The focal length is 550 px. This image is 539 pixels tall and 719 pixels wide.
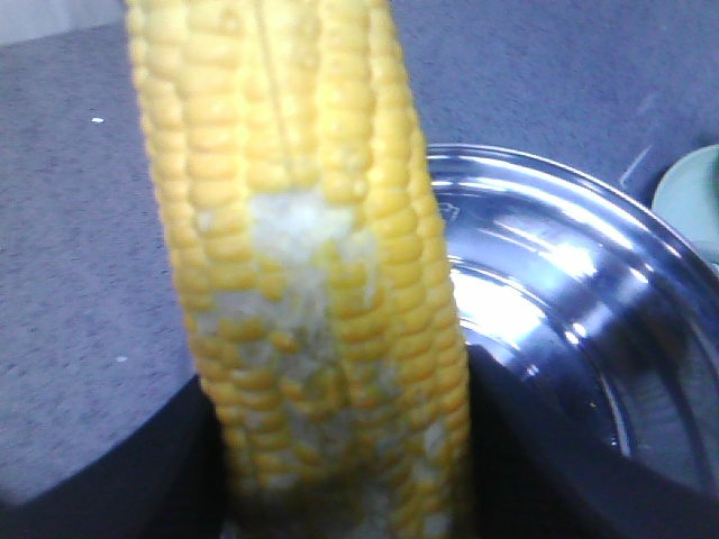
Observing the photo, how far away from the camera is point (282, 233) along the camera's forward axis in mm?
83

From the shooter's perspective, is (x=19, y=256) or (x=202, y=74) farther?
(x=19, y=256)

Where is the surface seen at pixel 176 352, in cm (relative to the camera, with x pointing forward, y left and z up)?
(34.8, 10.4, -6.4)

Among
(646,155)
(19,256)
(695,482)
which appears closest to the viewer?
(695,482)

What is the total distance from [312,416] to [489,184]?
0.202 metres

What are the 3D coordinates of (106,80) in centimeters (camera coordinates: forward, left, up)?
(44.4, 18.8, 13.5)

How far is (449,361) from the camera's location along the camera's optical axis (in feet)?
0.320

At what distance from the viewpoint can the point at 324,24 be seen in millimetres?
80

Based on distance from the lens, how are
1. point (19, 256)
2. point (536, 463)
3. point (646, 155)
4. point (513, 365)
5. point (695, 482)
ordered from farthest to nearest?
point (646, 155)
point (19, 256)
point (513, 365)
point (695, 482)
point (536, 463)

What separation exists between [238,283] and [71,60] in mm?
448

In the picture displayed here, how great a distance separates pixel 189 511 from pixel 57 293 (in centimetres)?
32.5

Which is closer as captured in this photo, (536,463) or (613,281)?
(536,463)

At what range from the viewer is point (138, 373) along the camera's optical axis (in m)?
0.340

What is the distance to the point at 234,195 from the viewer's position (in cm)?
8.2

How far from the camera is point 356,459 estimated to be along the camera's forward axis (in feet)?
0.302

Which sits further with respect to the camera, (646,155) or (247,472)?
(646,155)

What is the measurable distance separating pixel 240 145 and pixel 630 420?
0.268 metres

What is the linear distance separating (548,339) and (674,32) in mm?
366

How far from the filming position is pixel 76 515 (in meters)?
0.063

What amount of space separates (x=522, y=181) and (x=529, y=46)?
273 millimetres

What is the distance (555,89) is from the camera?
1.519 feet

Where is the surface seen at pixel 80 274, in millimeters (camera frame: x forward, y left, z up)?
(368, 173, -17)

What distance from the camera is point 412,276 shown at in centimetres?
9.0
